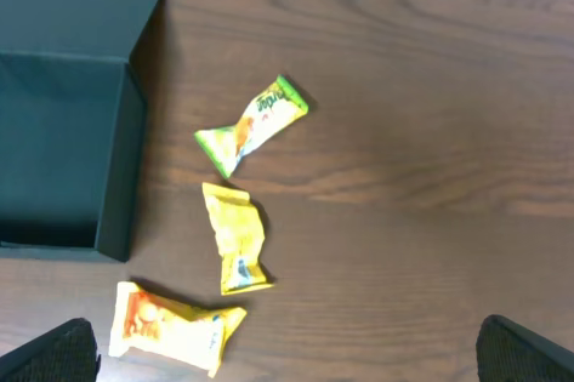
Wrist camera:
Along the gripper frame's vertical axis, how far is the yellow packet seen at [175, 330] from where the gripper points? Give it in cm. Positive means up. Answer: -18.0
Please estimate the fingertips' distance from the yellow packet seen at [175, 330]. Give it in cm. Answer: 28.6
